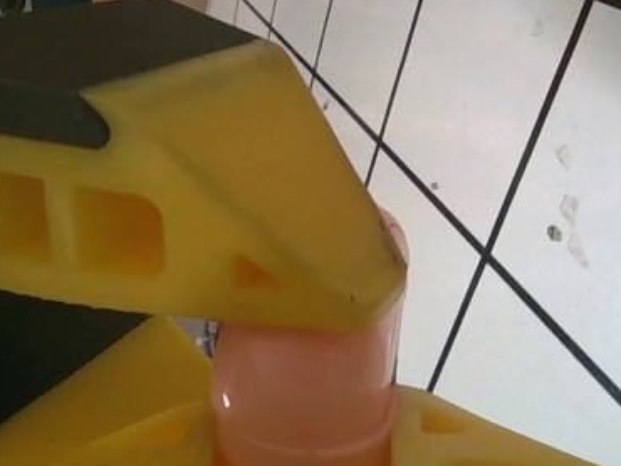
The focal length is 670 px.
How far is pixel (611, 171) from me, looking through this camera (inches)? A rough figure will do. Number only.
8

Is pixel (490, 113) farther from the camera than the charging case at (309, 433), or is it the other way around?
pixel (490, 113)

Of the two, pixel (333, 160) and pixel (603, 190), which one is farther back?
pixel (603, 190)

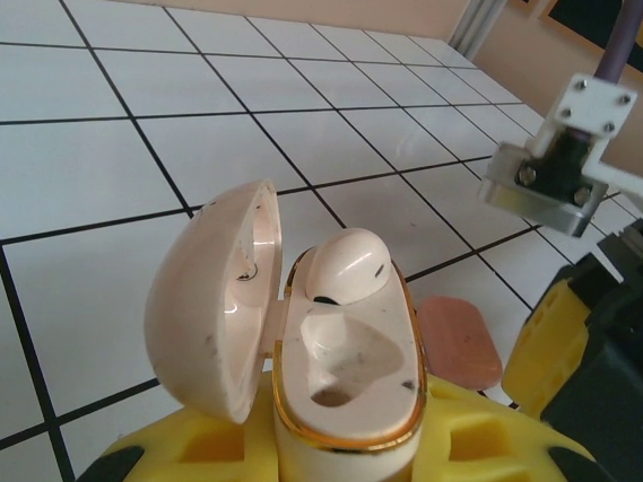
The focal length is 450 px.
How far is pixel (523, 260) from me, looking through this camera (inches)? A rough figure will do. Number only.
15

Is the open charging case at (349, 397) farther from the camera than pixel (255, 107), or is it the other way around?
pixel (255, 107)

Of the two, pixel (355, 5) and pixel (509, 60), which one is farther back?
pixel (509, 60)

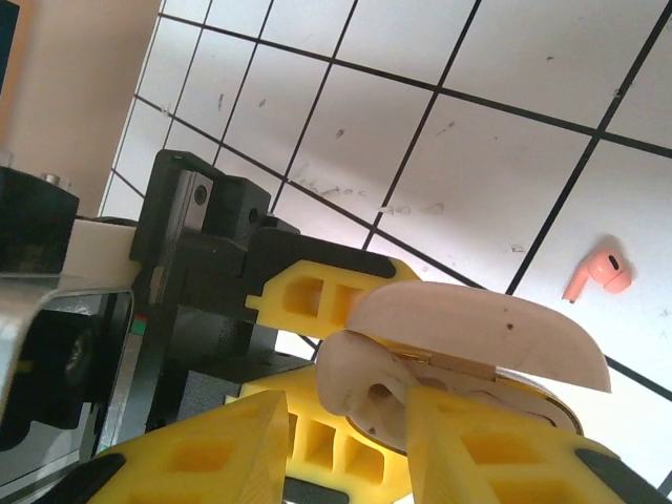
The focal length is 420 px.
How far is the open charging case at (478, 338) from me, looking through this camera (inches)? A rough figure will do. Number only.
3

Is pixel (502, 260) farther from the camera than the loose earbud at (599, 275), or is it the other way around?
pixel (502, 260)

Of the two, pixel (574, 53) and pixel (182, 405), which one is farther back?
pixel (574, 53)

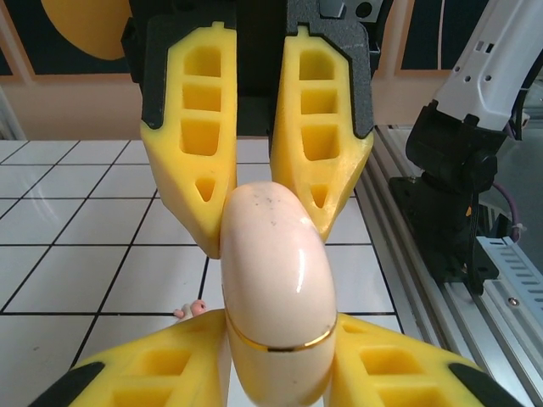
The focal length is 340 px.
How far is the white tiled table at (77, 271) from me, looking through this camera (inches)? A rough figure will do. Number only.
15

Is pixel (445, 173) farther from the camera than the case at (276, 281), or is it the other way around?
pixel (445, 173)

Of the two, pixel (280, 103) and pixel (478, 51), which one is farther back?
pixel (478, 51)

